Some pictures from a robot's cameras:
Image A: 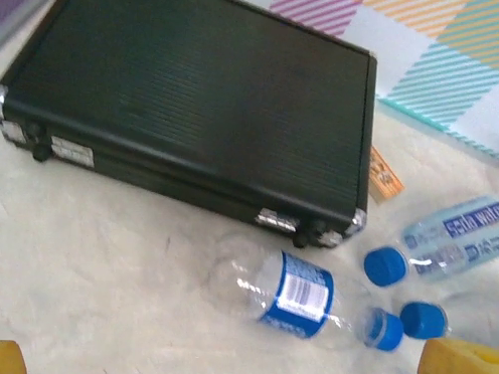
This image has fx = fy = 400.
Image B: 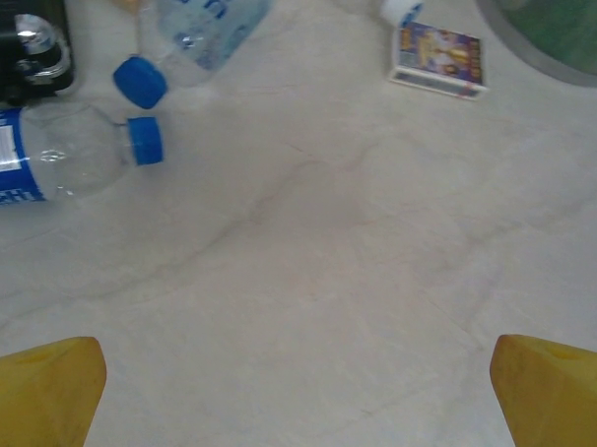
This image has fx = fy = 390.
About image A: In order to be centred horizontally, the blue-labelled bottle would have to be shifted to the left.
